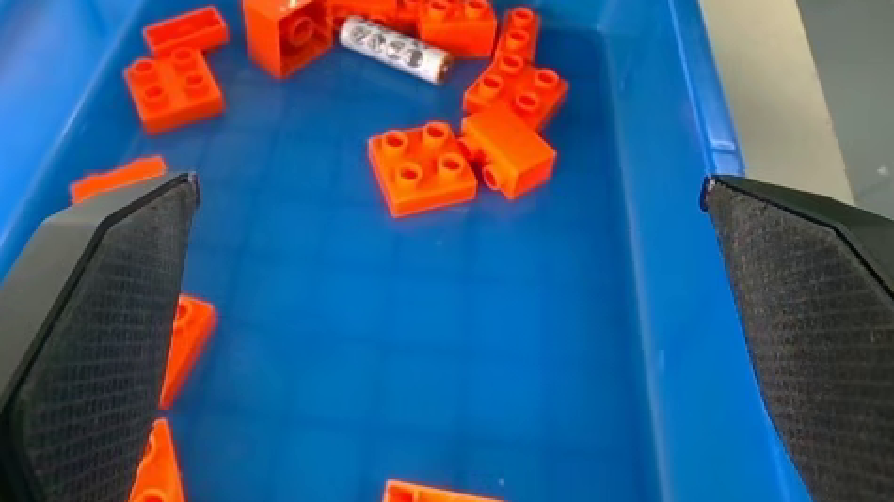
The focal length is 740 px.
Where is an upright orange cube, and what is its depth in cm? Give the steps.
Position in the image: (287, 21)
Edges: (247, 31), (331, 18)
Span in the image = √((331 - 247)² + (31 - 18)²) = 85 px
Physical span ≈ 3.4 cm
Distance = focal length × physical span / span in the image = 740 × 3.4 / 85 = 29.6 cm
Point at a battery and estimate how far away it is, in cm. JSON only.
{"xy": [394, 47], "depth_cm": 28.6}
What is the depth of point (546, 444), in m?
0.198
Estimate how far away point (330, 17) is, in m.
0.292
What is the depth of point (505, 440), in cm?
19.8
